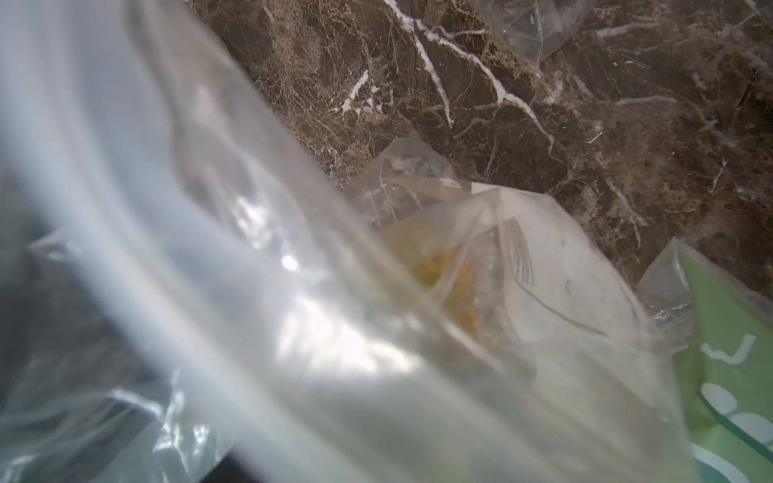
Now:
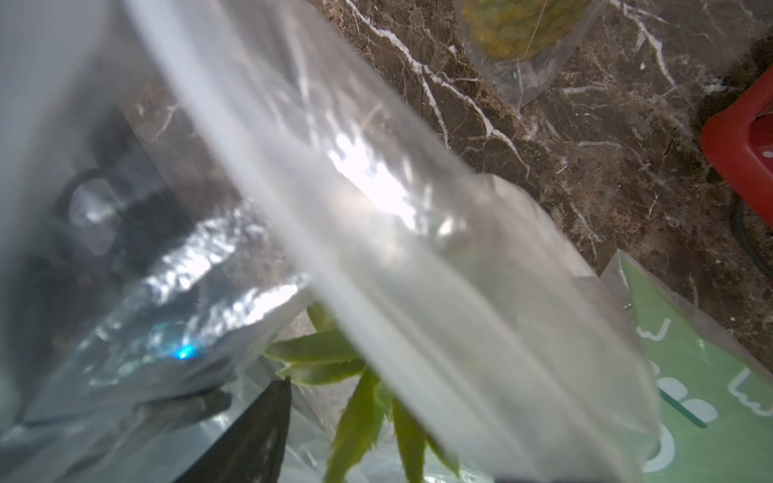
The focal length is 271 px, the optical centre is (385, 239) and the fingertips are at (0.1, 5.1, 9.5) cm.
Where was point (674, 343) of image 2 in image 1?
[756, 365]
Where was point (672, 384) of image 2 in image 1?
[754, 422]
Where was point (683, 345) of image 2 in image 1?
[766, 366]
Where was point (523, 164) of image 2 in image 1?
[546, 135]
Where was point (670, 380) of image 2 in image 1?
[750, 416]
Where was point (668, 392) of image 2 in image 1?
[751, 433]
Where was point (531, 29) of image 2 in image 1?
out of view
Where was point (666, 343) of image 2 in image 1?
[747, 366]
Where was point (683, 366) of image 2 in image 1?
[768, 396]
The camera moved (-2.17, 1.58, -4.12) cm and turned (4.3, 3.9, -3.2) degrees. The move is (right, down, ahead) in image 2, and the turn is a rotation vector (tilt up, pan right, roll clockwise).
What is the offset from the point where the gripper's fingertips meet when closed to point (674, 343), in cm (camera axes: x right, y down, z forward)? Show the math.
Match in image 1: (756, 365)
Lens distortion: small
Without the rotation = (756, 365) rotated by (-4.3, -3.9, 3.2) degrees = (713, 398)
Disparity in y = 398 − 343 = 55 px
Pixels from centre = 398 − 239 = 159 px
Depth = (focal length × move down − pixels from centre × move ahead) / disparity = (271 × 1.58 − 159 × (-4.12)) / 55 = (428.18 − (-655.08)) / 55 = 1083.26 / 55 = 19.7 cm
Right of the camera ≈ 21.1 cm
Down from the camera ≈ 7.0 cm
From the fingertips = (right, down, depth) − fingertips = (21.1, 7.0, 19.7) − (0.1, 5.1, 9.5) = (21.0, 1.9, 10.2) cm
Would closing now pinch that exact spot? no
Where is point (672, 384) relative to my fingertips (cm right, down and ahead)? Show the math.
Match in image 1: (754, 422)
Lens distortion: small
Without the rotation = (754, 422) rotated by (-4.3, -3.9, 3.2) degrees = (713, 455)
Disparity in y = 455 − 384 = 71 px
Pixels from centre = 455 − 239 = 216 px
Depth = (focal length × move down − pixels from centre × move ahead) / disparity = (271 × 1.58 − 216 × (-4.12)) / 71 = (428.18 − (-889.92)) / 71 = 1318.1 / 71 = 18.6 cm
Right of the camera ≈ 19.8 cm
Down from the camera ≈ 9.3 cm
From the fingertips = (right, down, depth) − fingertips = (19.8, 9.3, 18.6) − (0.1, 5.1, 9.5) = (19.7, 4.2, 9.1) cm
Would closing now pinch that exact spot? no
